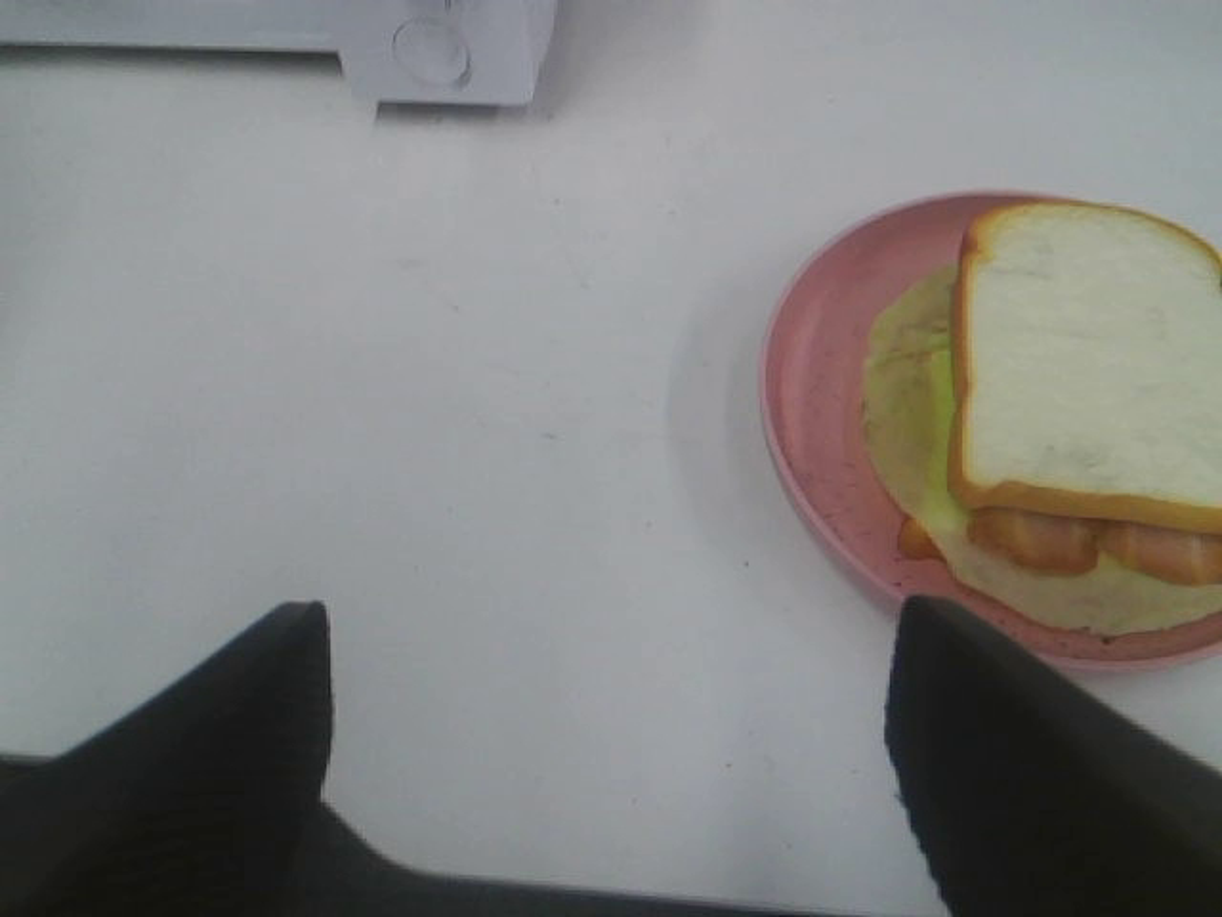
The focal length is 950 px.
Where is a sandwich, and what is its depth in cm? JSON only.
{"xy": [1041, 405], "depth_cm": 33.9}
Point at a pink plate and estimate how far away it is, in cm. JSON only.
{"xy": [854, 277], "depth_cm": 42.4}
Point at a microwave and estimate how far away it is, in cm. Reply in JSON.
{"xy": [443, 52], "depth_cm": 45.3}
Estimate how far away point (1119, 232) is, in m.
0.378
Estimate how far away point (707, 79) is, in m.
0.511
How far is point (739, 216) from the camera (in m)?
0.462
